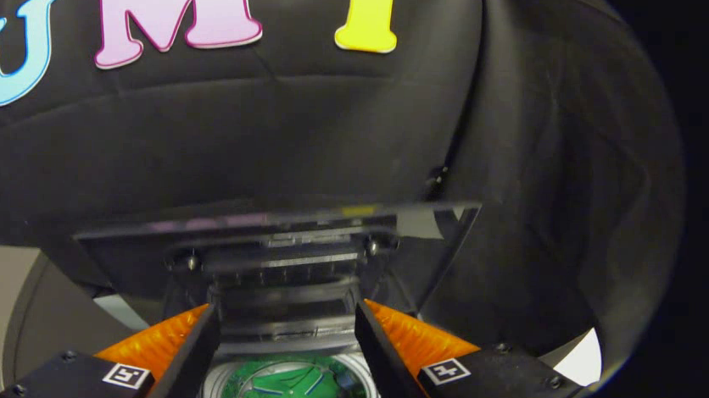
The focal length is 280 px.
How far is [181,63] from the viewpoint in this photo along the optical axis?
1.301ft

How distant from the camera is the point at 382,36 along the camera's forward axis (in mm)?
521

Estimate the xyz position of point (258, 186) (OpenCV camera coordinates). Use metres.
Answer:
(-0.236, -0.035, 0.656)

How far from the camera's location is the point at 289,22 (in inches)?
17.00

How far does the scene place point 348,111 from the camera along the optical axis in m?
0.616

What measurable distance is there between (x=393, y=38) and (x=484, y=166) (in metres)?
0.445

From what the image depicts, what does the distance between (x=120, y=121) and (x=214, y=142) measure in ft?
0.734

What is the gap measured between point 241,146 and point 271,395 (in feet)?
3.005

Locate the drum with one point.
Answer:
(226,378)

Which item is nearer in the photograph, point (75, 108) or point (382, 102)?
point (75, 108)

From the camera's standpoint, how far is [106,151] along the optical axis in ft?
1.392

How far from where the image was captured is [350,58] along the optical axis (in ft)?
1.746

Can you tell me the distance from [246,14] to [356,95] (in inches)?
12.44

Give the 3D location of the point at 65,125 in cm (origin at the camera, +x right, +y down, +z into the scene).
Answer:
(-60.6, -19.3, 33.1)

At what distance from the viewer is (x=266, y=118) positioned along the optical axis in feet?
1.814

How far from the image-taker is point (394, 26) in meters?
0.513

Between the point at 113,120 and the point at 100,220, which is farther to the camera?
the point at 100,220

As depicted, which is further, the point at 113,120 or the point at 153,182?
the point at 153,182
